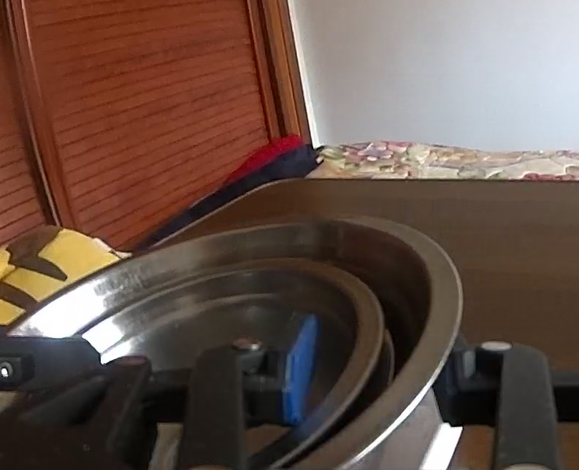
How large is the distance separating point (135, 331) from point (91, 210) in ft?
2.938

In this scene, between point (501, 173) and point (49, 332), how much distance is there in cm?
123.7

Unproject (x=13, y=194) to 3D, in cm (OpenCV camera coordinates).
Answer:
(-51.0, -6.5, 90.2)

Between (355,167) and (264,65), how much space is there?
0.368m

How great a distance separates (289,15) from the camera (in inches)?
93.52

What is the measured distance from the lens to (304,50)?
2450mm

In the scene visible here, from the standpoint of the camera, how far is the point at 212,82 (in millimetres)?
1277

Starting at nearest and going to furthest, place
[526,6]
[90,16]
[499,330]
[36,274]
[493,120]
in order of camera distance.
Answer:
[499,330] → [36,274] → [90,16] → [526,6] → [493,120]

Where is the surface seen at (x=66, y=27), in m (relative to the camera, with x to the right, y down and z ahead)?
(-0.444, -0.386, 0.932)

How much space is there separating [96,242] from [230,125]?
25.04 inches

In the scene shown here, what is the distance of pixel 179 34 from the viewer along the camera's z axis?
1.172 m

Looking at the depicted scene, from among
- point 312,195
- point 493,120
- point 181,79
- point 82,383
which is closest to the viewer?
point 82,383

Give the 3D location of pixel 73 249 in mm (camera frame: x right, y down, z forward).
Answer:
(-321, 24, 759)

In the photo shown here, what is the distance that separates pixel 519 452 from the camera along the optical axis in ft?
0.193

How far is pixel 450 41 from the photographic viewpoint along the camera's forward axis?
2047 mm

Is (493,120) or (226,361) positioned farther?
(493,120)

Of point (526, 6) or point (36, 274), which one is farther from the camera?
point (526, 6)

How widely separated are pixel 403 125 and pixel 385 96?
0.153m

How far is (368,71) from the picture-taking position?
231.2cm

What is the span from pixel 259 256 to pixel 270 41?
1.319 m

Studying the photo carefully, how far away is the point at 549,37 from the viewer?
1.803 metres

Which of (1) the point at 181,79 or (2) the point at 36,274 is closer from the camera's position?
(2) the point at 36,274

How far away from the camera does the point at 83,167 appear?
100.2 cm
